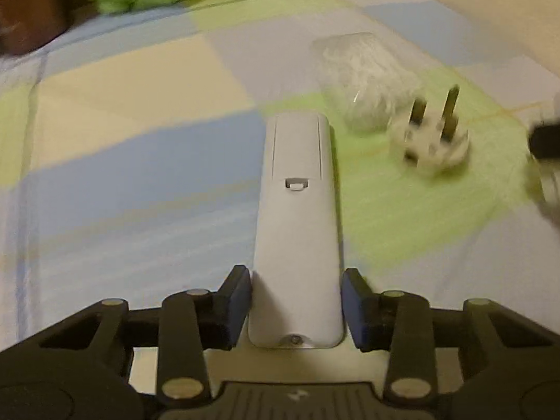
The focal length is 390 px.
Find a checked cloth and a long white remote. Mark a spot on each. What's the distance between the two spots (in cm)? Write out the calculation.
Checked cloth: at (125, 173), depth ≈ 22.4 cm
Long white remote: at (297, 215), depth ≈ 17.8 cm
Offset across the image ≈ 10.7 cm
Depth offset = 22.4 - 17.8 = 4.6 cm
Total distance = √(offset across the image² + depth offset²) = √(10.7² + 4.6²) = 11.6 cm
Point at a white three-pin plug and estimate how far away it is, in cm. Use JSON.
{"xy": [434, 142], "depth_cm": 21.3}
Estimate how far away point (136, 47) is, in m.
0.34
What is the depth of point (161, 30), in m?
0.36
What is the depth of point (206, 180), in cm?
22.0
